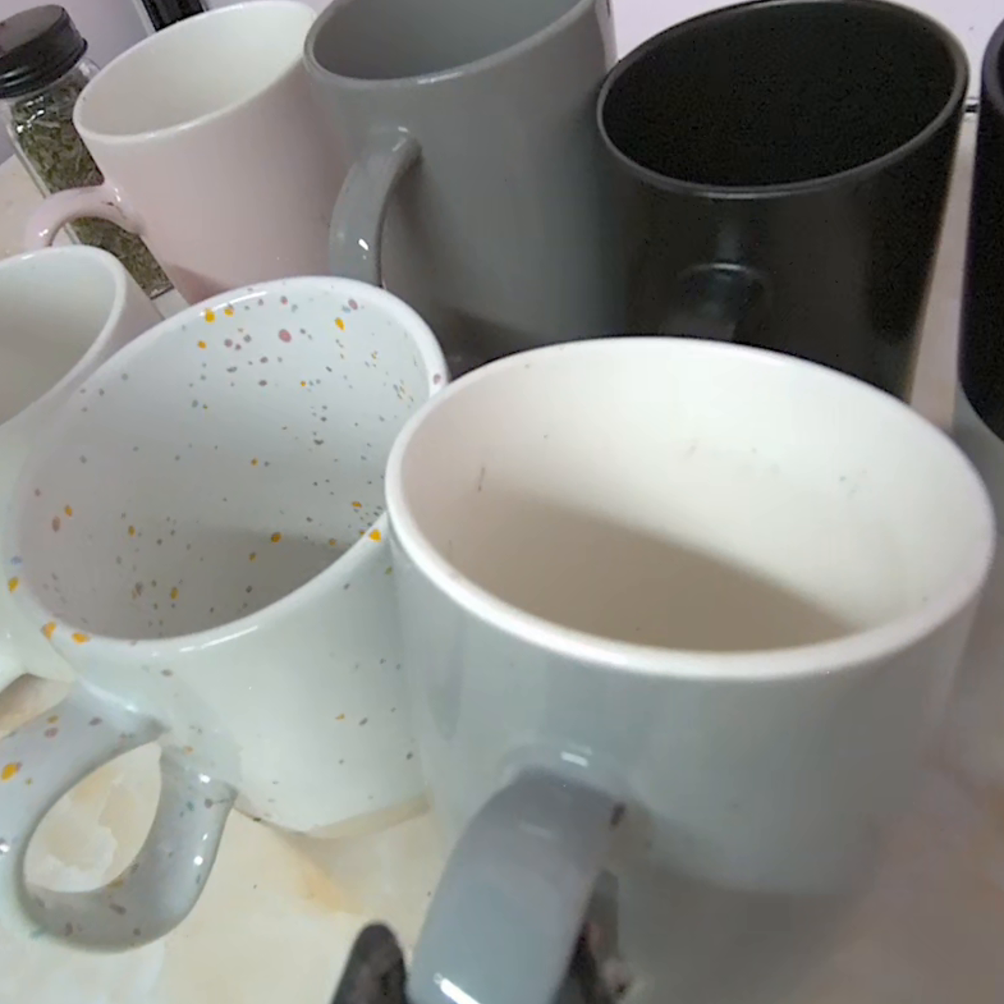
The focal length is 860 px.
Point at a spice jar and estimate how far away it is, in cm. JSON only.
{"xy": [31, 69], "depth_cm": 31.8}
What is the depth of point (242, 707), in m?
0.147
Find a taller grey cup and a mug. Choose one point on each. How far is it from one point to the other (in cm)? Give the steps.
Taller grey cup: pixel (473, 244), depth ≈ 21.9 cm
Mug: pixel (269, 468), depth ≈ 21.5 cm
Gap in the image plane ≈ 7.4 cm
Depth gap = 21.9 - 21.5 = 0.4 cm
Total distance = √(gap in the image plane² + depth gap²) = √(7.4² + 0.4²) = 7.4 cm
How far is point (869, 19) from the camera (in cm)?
20.4
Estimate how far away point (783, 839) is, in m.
0.102
